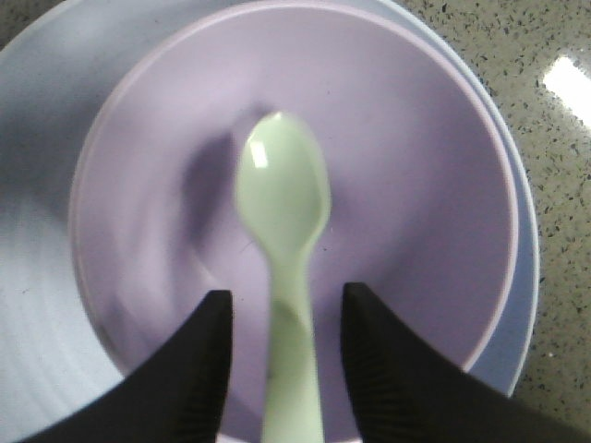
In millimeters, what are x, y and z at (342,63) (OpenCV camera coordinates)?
(21, -50, 167)

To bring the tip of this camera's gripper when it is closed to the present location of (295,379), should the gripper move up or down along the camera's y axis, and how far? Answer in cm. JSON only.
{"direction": "down", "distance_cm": 1.9}

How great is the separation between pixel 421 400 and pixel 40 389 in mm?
149

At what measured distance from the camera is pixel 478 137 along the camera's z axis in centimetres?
15.4

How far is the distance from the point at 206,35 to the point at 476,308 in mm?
122

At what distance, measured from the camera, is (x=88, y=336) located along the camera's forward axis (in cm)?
17.1

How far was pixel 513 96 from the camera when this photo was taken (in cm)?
21.3

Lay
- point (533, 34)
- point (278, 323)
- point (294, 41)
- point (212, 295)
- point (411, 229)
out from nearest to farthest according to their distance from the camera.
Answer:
point (212, 295)
point (278, 323)
point (294, 41)
point (411, 229)
point (533, 34)

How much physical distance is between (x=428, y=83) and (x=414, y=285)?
0.07 meters

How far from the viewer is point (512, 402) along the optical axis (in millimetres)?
68

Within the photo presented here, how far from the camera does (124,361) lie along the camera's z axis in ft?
0.42

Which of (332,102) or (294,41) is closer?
(294,41)

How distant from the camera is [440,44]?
0.587 feet

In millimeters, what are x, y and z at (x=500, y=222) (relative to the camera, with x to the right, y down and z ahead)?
(72, 7, 152)

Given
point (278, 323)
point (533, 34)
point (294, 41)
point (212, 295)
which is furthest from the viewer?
point (533, 34)

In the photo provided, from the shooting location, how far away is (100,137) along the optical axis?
130mm

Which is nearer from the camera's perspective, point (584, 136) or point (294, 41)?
point (294, 41)

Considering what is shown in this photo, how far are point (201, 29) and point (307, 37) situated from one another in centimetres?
3.8

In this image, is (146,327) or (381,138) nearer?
(146,327)

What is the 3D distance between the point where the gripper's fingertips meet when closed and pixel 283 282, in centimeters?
2.4

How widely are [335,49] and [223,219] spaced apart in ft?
0.25

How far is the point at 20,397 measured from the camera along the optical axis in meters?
0.16

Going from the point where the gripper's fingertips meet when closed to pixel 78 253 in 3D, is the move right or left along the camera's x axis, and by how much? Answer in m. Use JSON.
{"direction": "left", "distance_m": 0.059}

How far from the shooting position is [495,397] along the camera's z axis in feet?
0.23

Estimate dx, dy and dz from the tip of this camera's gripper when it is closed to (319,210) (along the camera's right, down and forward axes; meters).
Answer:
(0.012, -0.026, 0.042)

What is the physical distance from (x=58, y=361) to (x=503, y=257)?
160 mm

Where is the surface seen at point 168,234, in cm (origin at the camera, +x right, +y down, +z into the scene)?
(-4.3, 1.3, 17.0)
